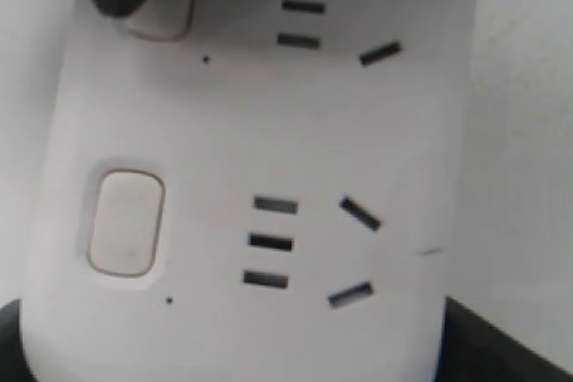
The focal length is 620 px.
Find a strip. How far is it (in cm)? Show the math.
Position in the image: (240, 354)
Endpoints: (48, 155), (453, 196)
Size in pixels = sqrt((453 - 48)^2 + (196 - 155)^2) = 407 px
Real size: about 6.7 cm
Depth = focal length * real size / size in pixels = 620 * 6.7 / 407 = 10.2 cm
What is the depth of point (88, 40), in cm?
10.6
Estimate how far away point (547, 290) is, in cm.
12.8
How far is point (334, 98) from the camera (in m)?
0.102
